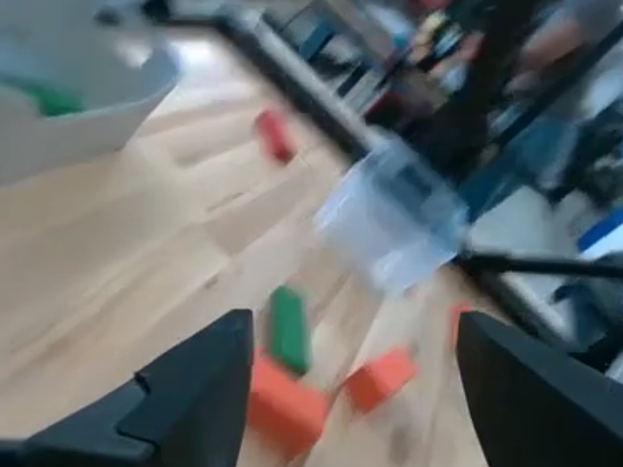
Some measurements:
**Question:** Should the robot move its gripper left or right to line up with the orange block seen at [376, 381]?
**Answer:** right

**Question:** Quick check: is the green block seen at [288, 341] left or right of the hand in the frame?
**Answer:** left

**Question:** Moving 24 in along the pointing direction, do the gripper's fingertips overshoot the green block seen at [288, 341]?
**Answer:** yes

